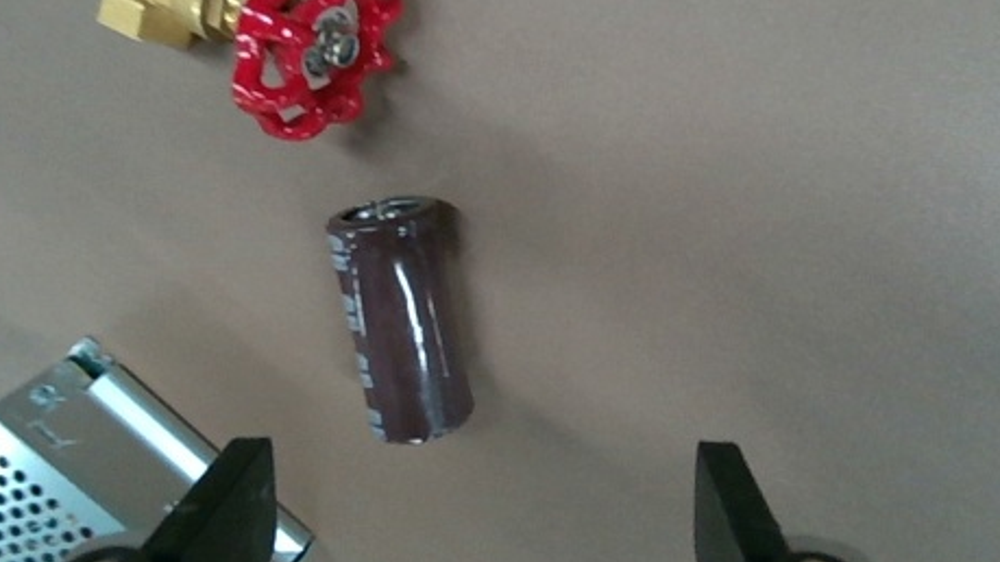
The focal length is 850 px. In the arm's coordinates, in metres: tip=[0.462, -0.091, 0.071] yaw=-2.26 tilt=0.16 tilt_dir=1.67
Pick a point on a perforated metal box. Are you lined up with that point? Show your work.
Perforated metal box: pixel (40, 462)
Spot straight below the gripper: (533, 338)
Offset right in the image ≈ -0.133 m
Offset up in the image ≈ -0.026 m
Image right, in the arm's axes = (cos(yaw), sin(yaw)) = (cos(-2.26), sin(-2.26)) = (-0.636, -0.772)
Image up, in the arm's axes = (-sin(yaw), cos(yaw)) = (0.772, -0.636)
Move = offset right × image right + offset up × image up = -0.133 × (-0.636, -0.772) + (-0.026) × (0.772, -0.636) = (0.065, 0.119) m
Goal = tip + move = (0.462, -0.091) + (0.065, 0.119) = (0.527, 0.028) m
Distance to move = √(0.065² + 0.119²) = 0.136 m
Lined up (within 0.02 m)? 0.136 ≥ 0.02, so no
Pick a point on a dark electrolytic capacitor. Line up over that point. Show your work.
Dark electrolytic capacitor: pixel (399, 321)
Spot straight below the gripper: (533, 338)
Offset right in the image ≈ -0.032 m
Offset up in the image ≈ 0.014 m
Image right, in the arm's axes = (cos(yaw), sin(yaw)) = (cos(-2.26), sin(-2.26)) = (-0.636, -0.772)
Image up, in the arm's axes = (-sin(yaw), cos(yaw)) = (0.772, -0.636)
Move = offset right × image right + offset up × image up = -0.032 × (-0.636, -0.772) + 0.014 × (0.772, -0.636) = (0.031, 0.016) m
Goal = tip + move = (0.462, -0.091) + (0.031, 0.016) = (0.493, -0.075) m
Distance to move = √(0.031² + 0.016²) = 0.035 m
Lined up already (within 0.02 m)? 0.035 ≥ 0.02, so no
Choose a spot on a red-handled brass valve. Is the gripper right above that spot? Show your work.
Red-handled brass valve: pixel (310, 35)
Spot straight below the gripper: (533, 338)
Offset right in the image ≈ -0.043 m
Offset up in the image ≈ 0.088 m
Image right, in the arm's axes = (cos(yaw), sin(yaw)) = (cos(-2.26), sin(-2.26)) = (-0.636, -0.772)
Image up, in the arm's axes = (-sin(yaw), cos(yaw)) = (0.772, -0.636)
Move = offset right × image right + offset up × image up = -0.043 × (-0.636, -0.772) + 0.088 × (0.772, -0.636) = (0.095, -0.023) m
Goal = tip + move = (0.462, -0.091) + (0.095, -0.023) = (0.557, -0.114) m
Distance to move = √(0.095² + (-0.023)²) = 0.098 m
Lined up (within 0.02 m)? 0.098 ≥ 0.02, so no
